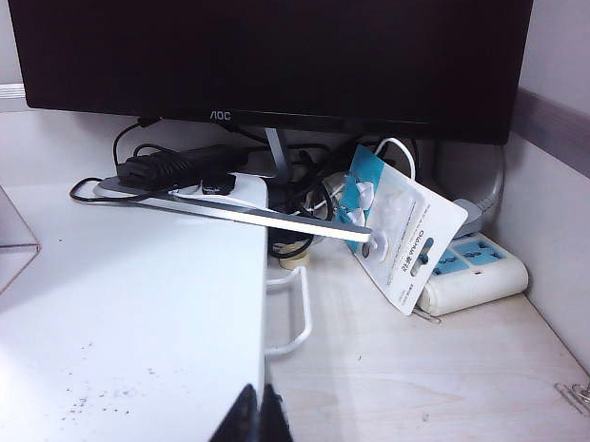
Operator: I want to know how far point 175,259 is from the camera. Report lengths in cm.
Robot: 36.7 cm
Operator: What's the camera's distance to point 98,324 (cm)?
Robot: 29.7 cm
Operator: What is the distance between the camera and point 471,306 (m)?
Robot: 0.376 m
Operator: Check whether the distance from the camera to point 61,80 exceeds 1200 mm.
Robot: no
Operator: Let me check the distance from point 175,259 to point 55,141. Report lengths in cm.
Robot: 35.1 cm
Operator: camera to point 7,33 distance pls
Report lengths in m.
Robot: 0.560 m
